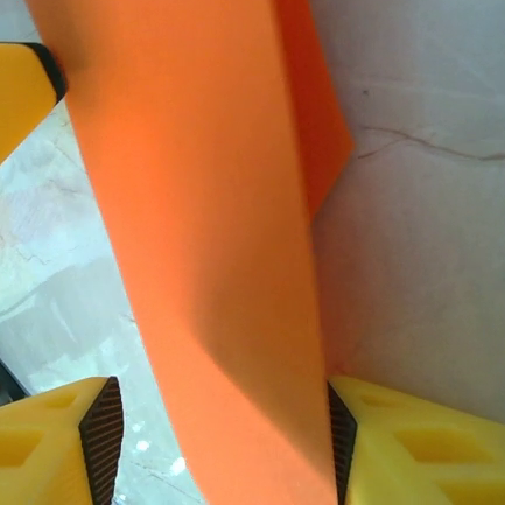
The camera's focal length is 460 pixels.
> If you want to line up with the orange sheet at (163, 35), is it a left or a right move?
To center on the orange sheet at (163, 35), the arm must translate left.
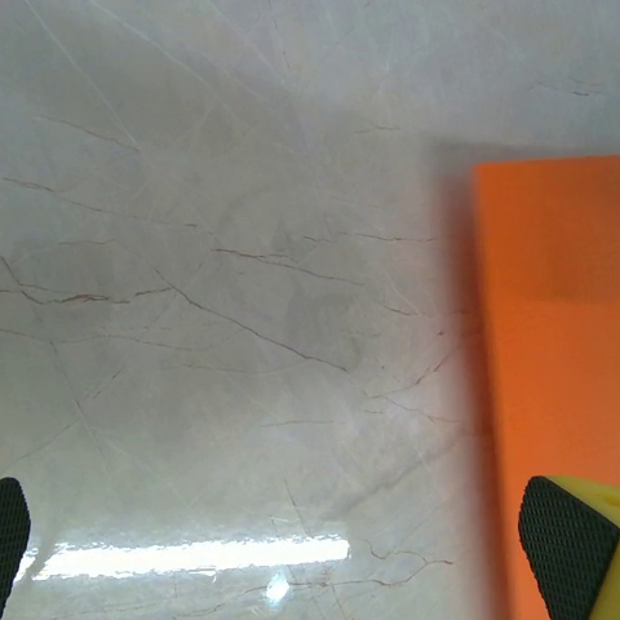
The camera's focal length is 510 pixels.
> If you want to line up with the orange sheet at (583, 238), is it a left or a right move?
To center on the orange sheet at (583, 238), the arm must translate right.
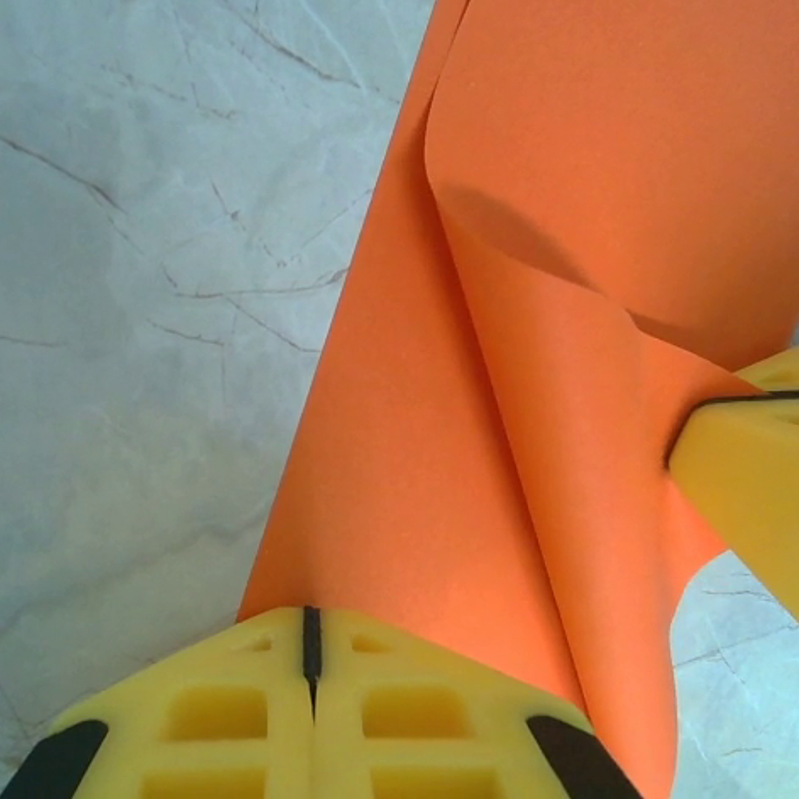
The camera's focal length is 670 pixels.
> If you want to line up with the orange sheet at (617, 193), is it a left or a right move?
To center on the orange sheet at (617, 193), the arm must translate right.
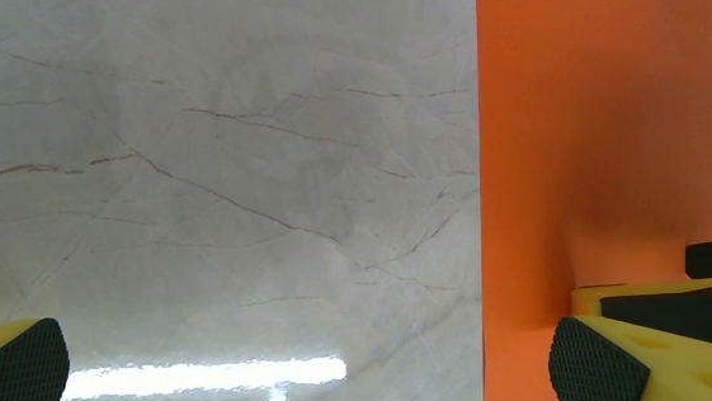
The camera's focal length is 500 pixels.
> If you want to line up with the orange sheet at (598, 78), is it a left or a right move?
To center on the orange sheet at (598, 78), the arm must translate right.
